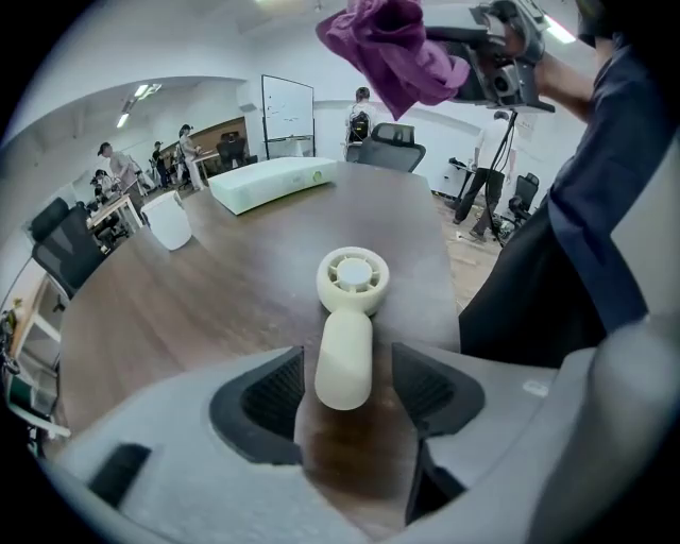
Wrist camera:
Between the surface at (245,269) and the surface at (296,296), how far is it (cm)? roughly 9.0 cm
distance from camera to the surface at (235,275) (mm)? Approximately 188 mm.
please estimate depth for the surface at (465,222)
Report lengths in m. I'd say 2.089 m.
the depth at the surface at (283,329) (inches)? Around 5.7 in.
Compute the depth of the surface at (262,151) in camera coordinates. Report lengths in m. Roughly 2.732 m.
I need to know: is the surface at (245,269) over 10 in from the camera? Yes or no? No
